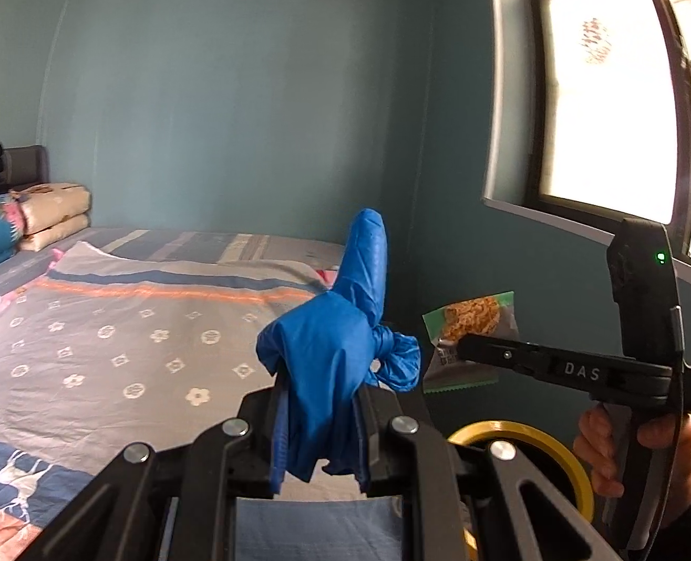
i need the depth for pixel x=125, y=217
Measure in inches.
66.9 in
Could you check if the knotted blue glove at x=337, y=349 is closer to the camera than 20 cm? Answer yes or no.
yes
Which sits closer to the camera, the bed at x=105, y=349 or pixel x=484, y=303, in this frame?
pixel x=484, y=303
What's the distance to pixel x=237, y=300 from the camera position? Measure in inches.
34.5 in
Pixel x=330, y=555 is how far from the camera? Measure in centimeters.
27.9 cm
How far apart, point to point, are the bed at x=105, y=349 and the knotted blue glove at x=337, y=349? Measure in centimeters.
72.7 cm
